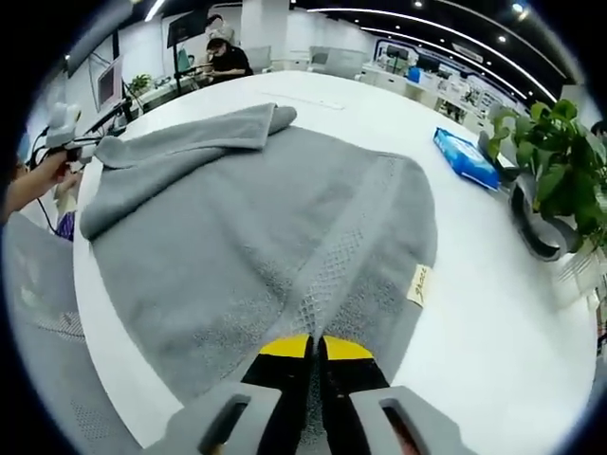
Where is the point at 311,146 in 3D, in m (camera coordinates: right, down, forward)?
(-0.001, -0.123, 0.235)

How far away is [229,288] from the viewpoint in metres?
0.124

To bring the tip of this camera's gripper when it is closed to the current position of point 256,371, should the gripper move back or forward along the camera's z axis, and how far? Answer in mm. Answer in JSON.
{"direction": "back", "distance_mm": 60}

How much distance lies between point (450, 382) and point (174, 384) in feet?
0.636

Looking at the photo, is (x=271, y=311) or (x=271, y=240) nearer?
(x=271, y=311)

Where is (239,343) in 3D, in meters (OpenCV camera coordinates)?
(-0.044, 0.061, 0.105)

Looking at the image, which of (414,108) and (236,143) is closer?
(236,143)

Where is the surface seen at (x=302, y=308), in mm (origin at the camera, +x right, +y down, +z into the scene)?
(-6, 40, 118)

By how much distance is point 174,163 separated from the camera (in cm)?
17.7

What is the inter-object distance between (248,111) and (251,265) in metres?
0.246

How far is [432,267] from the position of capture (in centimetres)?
15.0

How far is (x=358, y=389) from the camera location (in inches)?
2.33

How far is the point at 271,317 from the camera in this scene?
0.116 meters

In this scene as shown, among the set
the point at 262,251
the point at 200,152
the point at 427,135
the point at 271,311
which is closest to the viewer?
the point at 271,311

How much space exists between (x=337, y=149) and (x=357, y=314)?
0.202 metres

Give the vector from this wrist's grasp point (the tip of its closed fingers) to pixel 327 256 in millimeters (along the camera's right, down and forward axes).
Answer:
(0, -46, 14)

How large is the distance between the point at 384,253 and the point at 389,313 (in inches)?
1.83

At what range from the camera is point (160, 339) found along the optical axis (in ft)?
0.308

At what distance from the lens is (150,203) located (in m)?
0.160

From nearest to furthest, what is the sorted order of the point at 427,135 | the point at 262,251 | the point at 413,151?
the point at 262,251
the point at 413,151
the point at 427,135

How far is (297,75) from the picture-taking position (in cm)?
75.9

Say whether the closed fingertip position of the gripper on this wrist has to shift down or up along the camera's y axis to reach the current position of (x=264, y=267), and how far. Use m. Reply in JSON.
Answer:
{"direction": "up", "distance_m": 0.039}

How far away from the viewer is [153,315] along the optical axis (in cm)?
10.2

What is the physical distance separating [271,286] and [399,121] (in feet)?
1.586

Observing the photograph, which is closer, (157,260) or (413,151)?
(157,260)

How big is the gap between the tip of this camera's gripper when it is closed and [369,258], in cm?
5.6

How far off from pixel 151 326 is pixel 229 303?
0.213 feet
